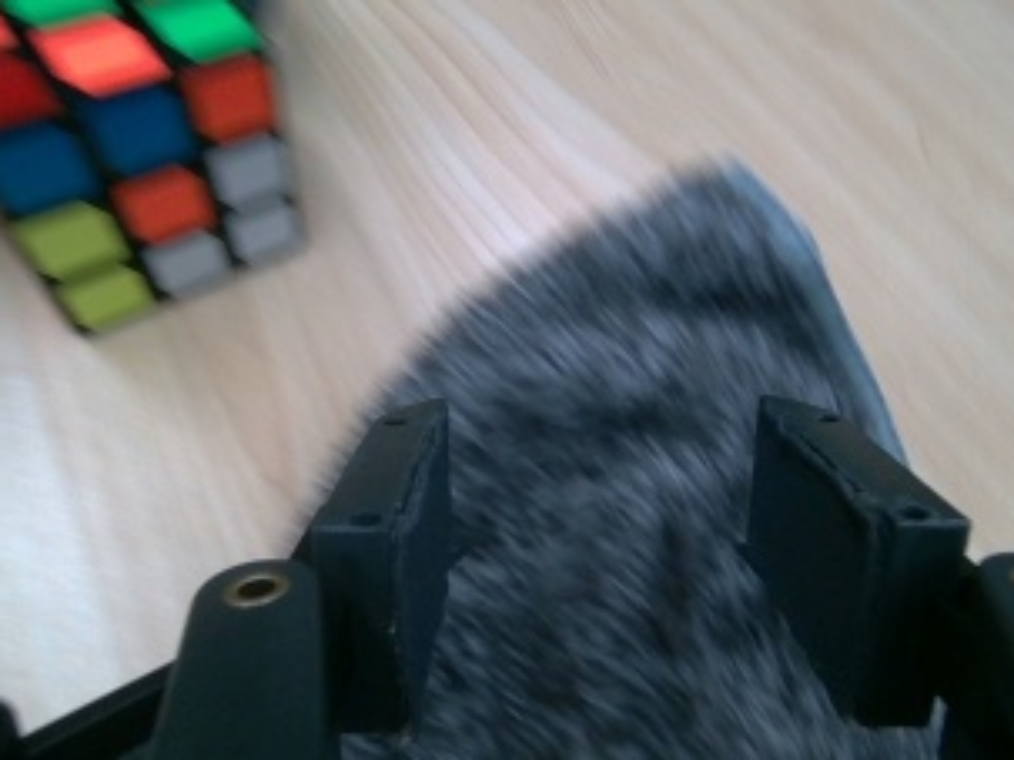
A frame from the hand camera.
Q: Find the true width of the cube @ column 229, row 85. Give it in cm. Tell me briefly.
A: For the cube @ column 229, row 85, the width is 1.5cm.
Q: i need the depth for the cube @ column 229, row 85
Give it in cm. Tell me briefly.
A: The camera sees the cube @ column 229, row 85 at a depth of 13.7cm.
